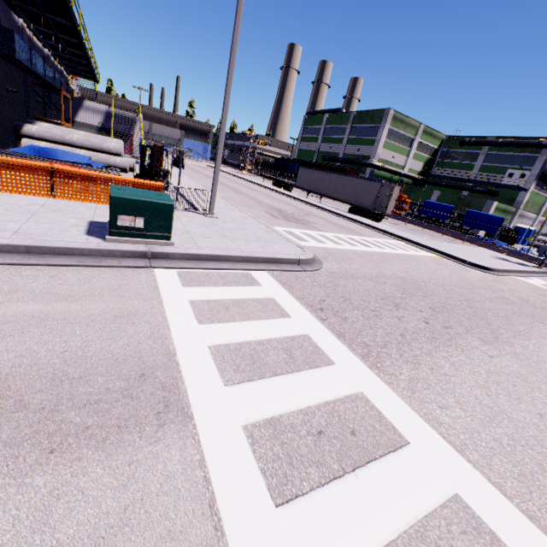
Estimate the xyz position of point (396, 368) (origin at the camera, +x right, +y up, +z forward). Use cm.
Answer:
(209, -162, 465)

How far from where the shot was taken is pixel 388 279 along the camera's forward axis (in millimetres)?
9484

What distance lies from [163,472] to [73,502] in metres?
0.64

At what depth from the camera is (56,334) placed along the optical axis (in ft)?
12.0

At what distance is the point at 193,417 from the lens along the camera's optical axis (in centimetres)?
296

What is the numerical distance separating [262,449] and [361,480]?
102cm

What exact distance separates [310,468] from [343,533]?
1.78ft

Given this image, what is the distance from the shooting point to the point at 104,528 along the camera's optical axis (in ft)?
6.51

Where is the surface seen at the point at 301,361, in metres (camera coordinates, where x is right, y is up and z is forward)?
(0.43, -1.38, 4.25)

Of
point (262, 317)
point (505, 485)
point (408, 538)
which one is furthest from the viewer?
point (262, 317)

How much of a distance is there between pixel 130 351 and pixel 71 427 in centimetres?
115

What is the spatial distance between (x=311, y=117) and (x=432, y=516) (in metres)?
68.6

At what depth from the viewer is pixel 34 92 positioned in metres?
20.6

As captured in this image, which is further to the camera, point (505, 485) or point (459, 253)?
point (459, 253)

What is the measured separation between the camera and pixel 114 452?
2469 mm

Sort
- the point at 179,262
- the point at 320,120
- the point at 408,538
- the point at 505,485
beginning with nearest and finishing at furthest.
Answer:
the point at 408,538
the point at 505,485
the point at 179,262
the point at 320,120

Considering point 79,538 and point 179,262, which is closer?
point 79,538

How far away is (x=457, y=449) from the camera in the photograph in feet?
11.0

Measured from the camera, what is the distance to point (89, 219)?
24.8 ft

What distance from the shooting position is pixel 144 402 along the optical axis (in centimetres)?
300

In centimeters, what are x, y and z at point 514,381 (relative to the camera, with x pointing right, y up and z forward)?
(450, -202, 511)

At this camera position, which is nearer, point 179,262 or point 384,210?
point 179,262

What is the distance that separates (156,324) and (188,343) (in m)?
0.67
